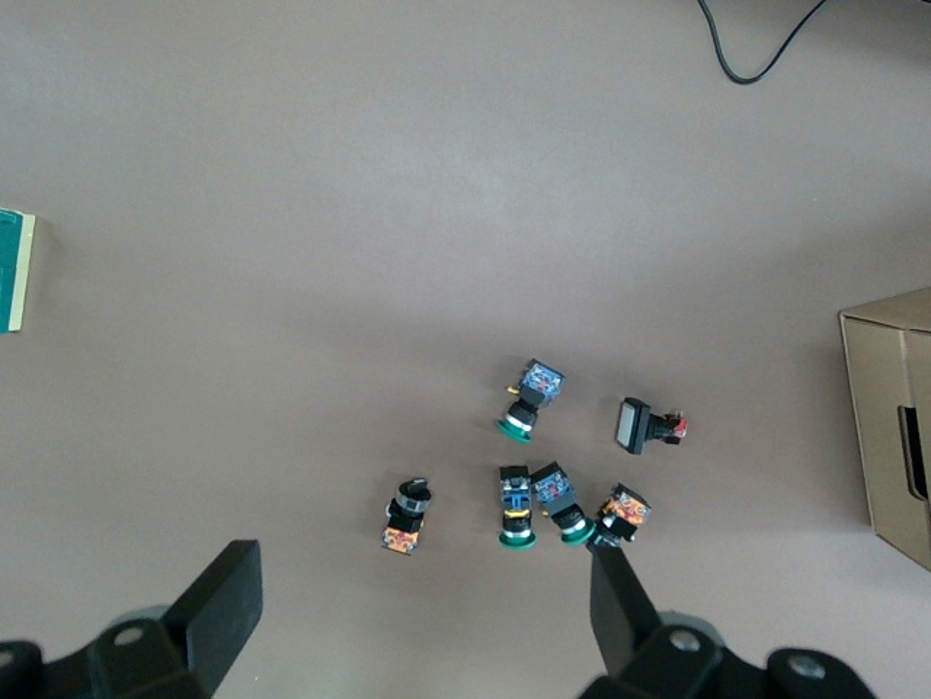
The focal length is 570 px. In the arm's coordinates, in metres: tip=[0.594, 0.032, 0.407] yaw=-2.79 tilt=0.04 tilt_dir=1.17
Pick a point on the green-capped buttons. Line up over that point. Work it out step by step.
Green-capped buttons: at (515, 503)
Spot straight below the gripper: (465, 352)
Error right in the image ≈ 0.049 m
Error up in the image ≈ -0.148 m
Image right, in the arm's axes = (cos(yaw), sin(yaw)) = (cos(-2.79), sin(-2.79)) = (-0.939, -0.344)
Image up, in the arm's axes = (-sin(yaw), cos(yaw)) = (0.344, -0.939)
Move = error right × image right + error up × image up = 0.049 × (-0.939, -0.344) + (-0.148) × (0.344, -0.939) = (-0.097, 0.122) m
Goal = tip + move = (0.594, 0.032) + (-0.097, 0.122) = (0.497, 0.154) m
Distance to move = √((-0.097)² + 0.122²) = 0.156 m
Lined up before moving (within 0.02 m)? 0.156 ≥ 0.02, so no
